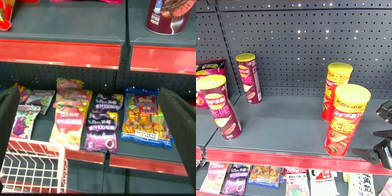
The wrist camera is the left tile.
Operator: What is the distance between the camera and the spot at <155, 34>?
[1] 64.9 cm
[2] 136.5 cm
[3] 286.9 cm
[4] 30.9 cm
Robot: [4]
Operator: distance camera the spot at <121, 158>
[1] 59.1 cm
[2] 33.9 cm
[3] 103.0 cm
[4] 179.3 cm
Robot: [1]
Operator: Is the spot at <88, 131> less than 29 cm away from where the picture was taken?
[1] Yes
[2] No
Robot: [2]
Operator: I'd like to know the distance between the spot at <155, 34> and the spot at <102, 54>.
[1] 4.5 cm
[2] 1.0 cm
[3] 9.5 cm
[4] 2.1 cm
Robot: [3]
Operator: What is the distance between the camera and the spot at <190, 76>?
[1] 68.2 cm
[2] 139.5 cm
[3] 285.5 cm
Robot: [1]
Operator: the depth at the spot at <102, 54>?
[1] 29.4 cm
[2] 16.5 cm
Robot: [1]
